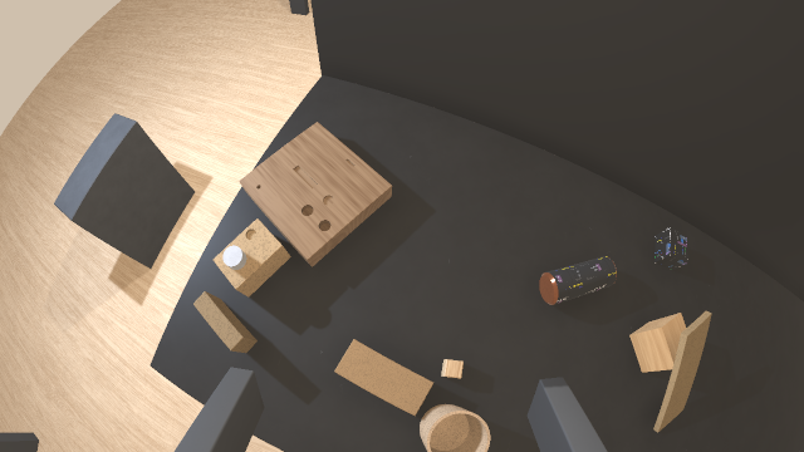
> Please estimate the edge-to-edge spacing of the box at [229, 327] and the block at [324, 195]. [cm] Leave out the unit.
14
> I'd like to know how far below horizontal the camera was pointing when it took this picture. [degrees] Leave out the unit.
66
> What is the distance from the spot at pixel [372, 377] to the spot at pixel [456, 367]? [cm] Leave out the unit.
12
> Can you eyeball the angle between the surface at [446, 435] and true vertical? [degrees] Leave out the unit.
90
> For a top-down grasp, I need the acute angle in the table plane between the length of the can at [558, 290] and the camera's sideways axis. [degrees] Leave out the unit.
12
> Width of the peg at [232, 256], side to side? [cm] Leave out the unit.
3
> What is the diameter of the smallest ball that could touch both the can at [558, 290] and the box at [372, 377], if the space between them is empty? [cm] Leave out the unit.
22
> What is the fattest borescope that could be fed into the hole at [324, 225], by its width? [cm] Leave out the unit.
2
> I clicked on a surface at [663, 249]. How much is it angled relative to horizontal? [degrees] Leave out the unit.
88
